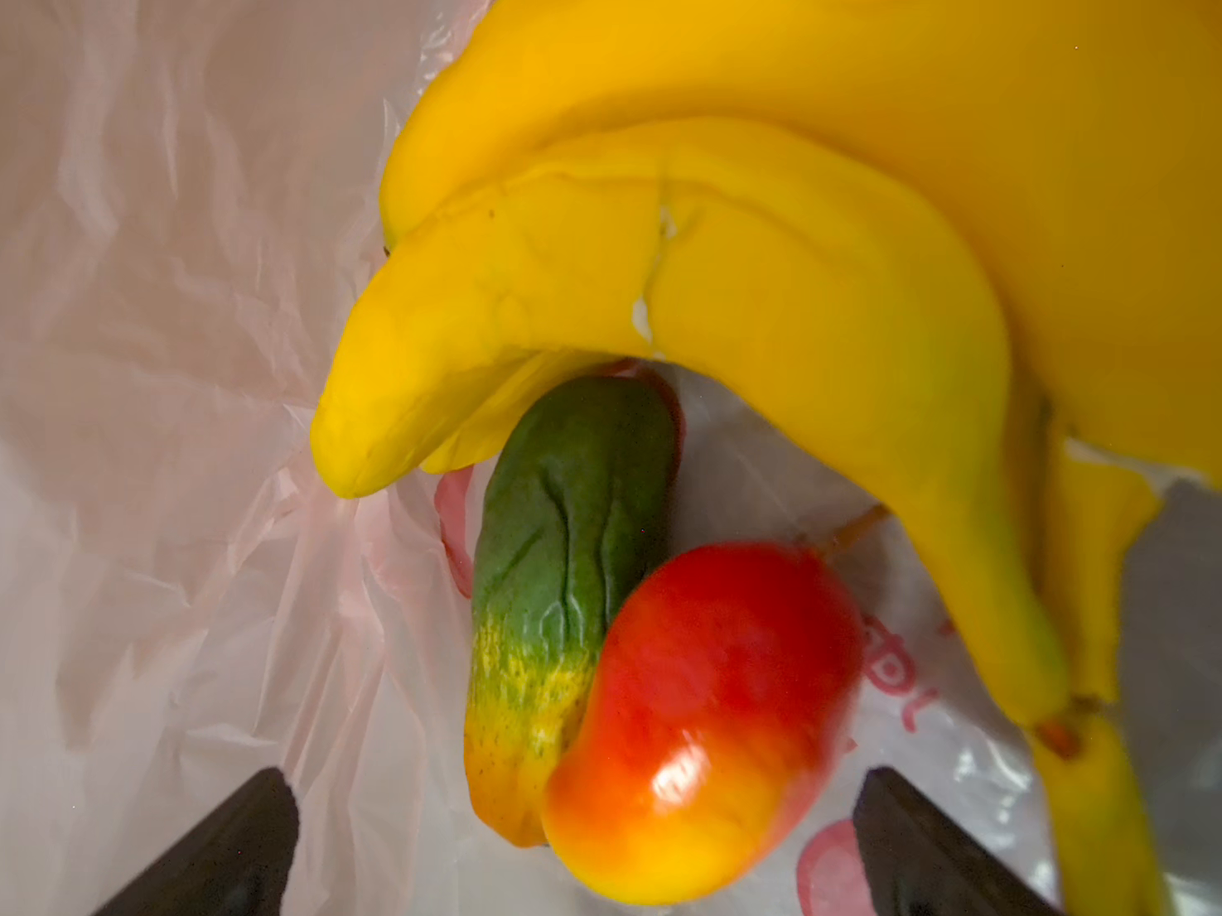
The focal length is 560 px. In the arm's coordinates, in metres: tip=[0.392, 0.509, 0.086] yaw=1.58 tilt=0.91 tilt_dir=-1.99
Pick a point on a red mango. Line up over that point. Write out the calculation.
Red mango: pixel (703, 807)
Where the gripper would land: (648, 754)
Error right in the picture ≈ 0.009 m
Error up in the picture ≈ -0.007 m
Picture right, in the arm's axes = (cos(yaw), sin(yaw)) = (cos(1.58), sin(1.58)) = (-0.009, 1.000)
Picture up, in the arm's axes = (-sin(yaw), cos(yaw)) = (-1.000, -0.009)
Move = error right × picture right + error up × picture up = 0.009 × (-0.009, 1.000) + (-0.007) × (-1.000, -0.009) = (0.007, 0.009) m
Target = tip + move = (0.392, 0.509) + (0.007, 0.009) = (0.399, 0.518) m
Length of the move = √(0.007² + 0.009²) = 0.011 m
Lined up already (within 0.02 m)? 0.011 < 0.02, so yes
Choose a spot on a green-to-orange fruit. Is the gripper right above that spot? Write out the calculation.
Green-to-orange fruit: pixel (571, 544)
Where the gripper would land: (648, 754)
Error right in the picture ≈ -0.033 m
Error up in the picture ≈ 0.031 m
Picture right, in the arm's axes = (cos(yaw), sin(yaw)) = (cos(1.58), sin(1.58)) = (-0.009, 1.000)
Picture up, in the arm's axes = (-sin(yaw), cos(yaw)) = (-1.000, -0.009)
Move = error right × picture right + error up × picture up = -0.033 × (-0.009, 1.000) + 0.031 × (-1.000, -0.009) = (-0.031, -0.033) m
Target = tip + move = (0.392, 0.509) + (-0.031, -0.033) = (0.361, 0.476) m
Length of the move = √((-0.031)² + (-0.033)²) = 0.045 m
Lined up (within 0.02 m)? 0.045 ≥ 0.02, so no
